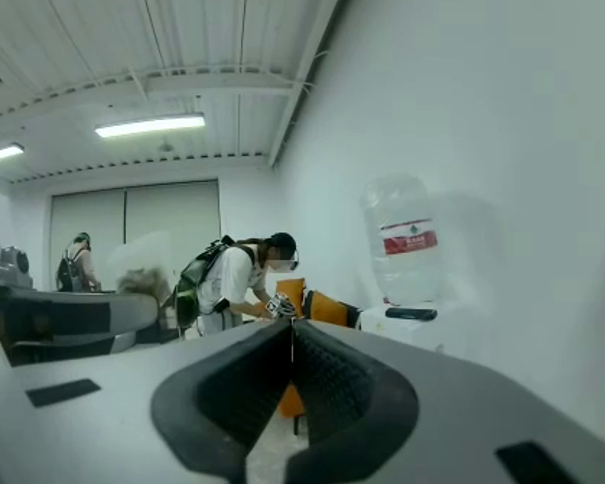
> Distance of pixel <168, 171> from the lens?
(a) 525.4 cm (b) 322.1 cm
b
> For my depth test, please say which of pixel <340, 171> and pixel <368, 124> is the farther object.
(a) pixel <368, 124> (b) pixel <340, 171>
b
> Looking at this photo, is pixel <110, 90> farther from the camera than pixel <420, 88>?
(a) No (b) Yes
b
> Please tell me the depth of pixel <458, 223> as seen from the camera.
(a) 73.2 cm (b) 158.6 cm
a
> From the camera, how far is pixel <416, 83>?
(a) 44.2 cm (b) 76.5 cm (c) 25.5 cm (d) 14.7 cm
b
